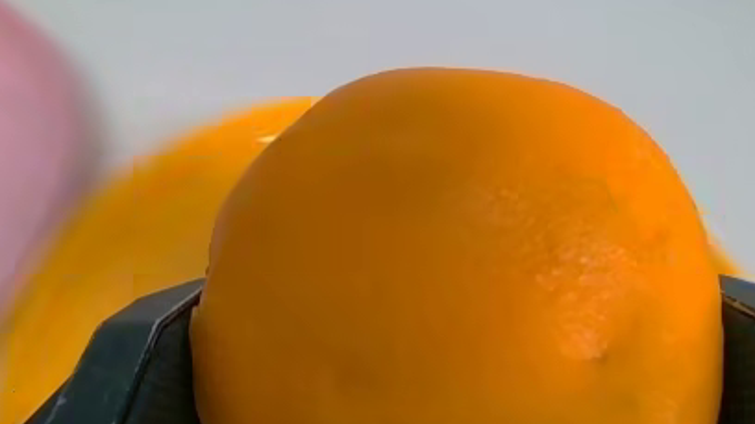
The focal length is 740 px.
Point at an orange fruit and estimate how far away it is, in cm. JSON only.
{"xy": [457, 337], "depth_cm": 6.8}
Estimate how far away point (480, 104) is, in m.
0.080
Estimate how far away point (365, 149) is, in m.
0.077
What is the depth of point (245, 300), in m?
0.076
